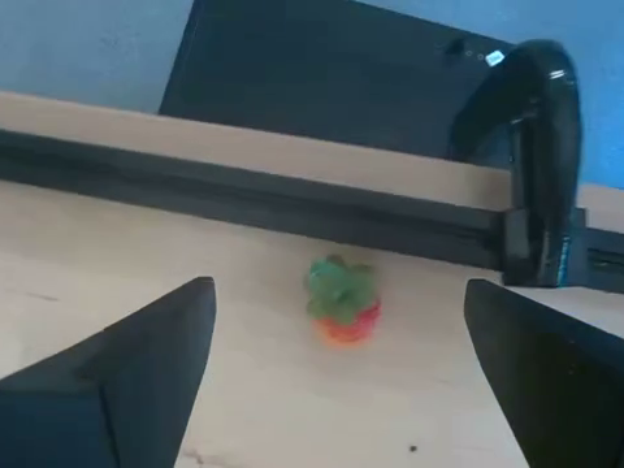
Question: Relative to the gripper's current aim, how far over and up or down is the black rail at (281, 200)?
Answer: 2.0 centimetres to the left; 1.5 centimetres up

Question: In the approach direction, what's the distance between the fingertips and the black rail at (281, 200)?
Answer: 4.6 centimetres

